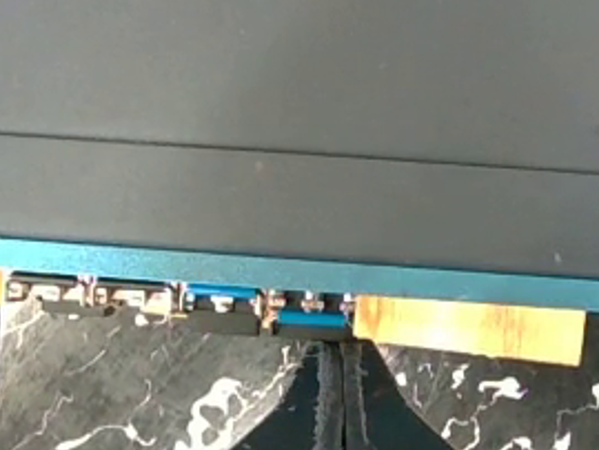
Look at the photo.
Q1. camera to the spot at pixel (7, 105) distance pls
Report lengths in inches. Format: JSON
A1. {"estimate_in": 5.3}

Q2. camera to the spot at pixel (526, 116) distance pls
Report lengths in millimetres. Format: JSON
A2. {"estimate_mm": 129}

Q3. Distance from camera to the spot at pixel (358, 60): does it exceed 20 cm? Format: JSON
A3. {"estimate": false}

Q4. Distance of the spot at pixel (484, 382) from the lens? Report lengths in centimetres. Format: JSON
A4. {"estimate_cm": 44.3}

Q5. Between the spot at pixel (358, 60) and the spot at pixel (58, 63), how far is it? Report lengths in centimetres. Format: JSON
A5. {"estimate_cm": 4.5}

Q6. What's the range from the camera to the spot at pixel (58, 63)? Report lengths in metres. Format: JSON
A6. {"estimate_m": 0.134}

